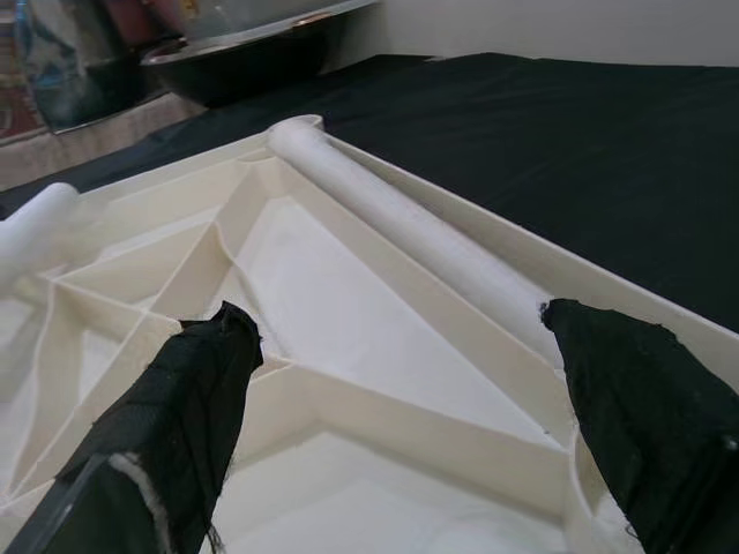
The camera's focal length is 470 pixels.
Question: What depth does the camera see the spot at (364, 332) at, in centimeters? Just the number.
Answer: 22.6

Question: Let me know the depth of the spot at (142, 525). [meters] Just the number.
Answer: 0.061

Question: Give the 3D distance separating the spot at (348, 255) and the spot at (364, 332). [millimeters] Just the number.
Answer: 70

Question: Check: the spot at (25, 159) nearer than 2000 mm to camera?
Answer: Yes

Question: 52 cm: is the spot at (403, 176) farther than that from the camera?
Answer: No

